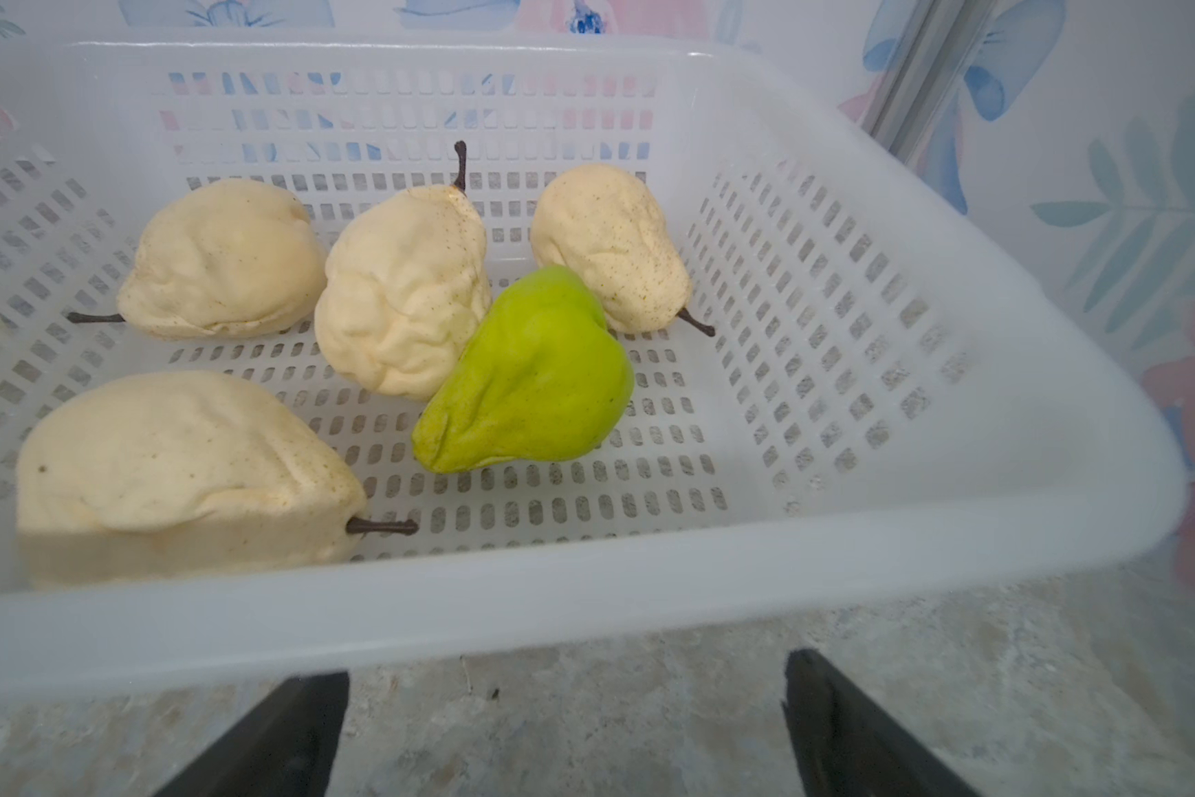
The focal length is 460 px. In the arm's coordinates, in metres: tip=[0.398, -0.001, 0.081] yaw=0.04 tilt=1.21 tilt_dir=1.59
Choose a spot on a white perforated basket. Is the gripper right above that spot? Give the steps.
White perforated basket: at (898, 437)
Where the gripper would land: (576, 676)
Gap right in the image ≈ 0.101 m
Gap up in the image ≈ 0.066 m
Image right, in the arm's axes = (cos(yaw), sin(yaw)) = (cos(0.04), sin(0.04)) = (0.999, 0.040)
Image up, in the arm's axes = (-sin(yaw), cos(yaw)) = (-0.040, 0.999)
Move = gap right × image right + gap up × image up = 0.101 × (0.999, 0.040) + 0.066 × (-0.040, 0.999) = (0.098, 0.070) m
Target = tip + move = (0.398, -0.001) + (0.098, 0.070) = (0.496, 0.069) m
Distance to move = √(0.098² + 0.070²) = 0.120 m
Lined up (within 0.02 m)? 0.120 ≥ 0.02, so no
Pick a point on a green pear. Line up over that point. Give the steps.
Green pear: at (531, 397)
Where the gripper would land: (576, 676)
Gap right in the image ≈ -0.016 m
Gap up in the image ≈ 0.091 m
Image right, in the arm's axes = (cos(yaw), sin(yaw)) = (cos(0.04), sin(0.04)) = (0.999, 0.040)
Image up, in the arm's axes = (-sin(yaw), cos(yaw)) = (-0.040, 0.999)
Move = gap right × image right + gap up × image up = -0.016 × (0.999, 0.040) + 0.091 × (-0.040, 0.999) = (-0.020, 0.090) m
Target = tip + move = (0.398, -0.001) + (-0.020, 0.090) = (0.378, 0.089) m
Distance to move = √((-0.020)² + 0.090²) = 0.092 m
Lined up to begin with (within 0.02 m)? 0.092 ≥ 0.02, so no
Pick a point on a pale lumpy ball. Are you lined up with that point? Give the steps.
Pale lumpy ball: at (228, 276)
Where the gripper would land: (576, 676)
Gap right in the image ≈ -0.154 m
Gap up in the image ≈ 0.151 m
Image right, in the arm's axes = (cos(yaw), sin(yaw)) = (cos(0.04), sin(0.04)) = (0.999, 0.040)
Image up, in the arm's axes = (-sin(yaw), cos(yaw)) = (-0.040, 0.999)
Move = gap right × image right + gap up × image up = -0.154 × (0.999, 0.040) + 0.151 × (-0.040, 0.999) = (-0.160, 0.145) m
Target = tip + move = (0.398, -0.001) + (-0.160, 0.145) = (0.238, 0.144) m
Distance to move = √((-0.160)² + 0.145²) = 0.216 m
Lined up (within 0.02 m)? 0.216 ≥ 0.02, so no
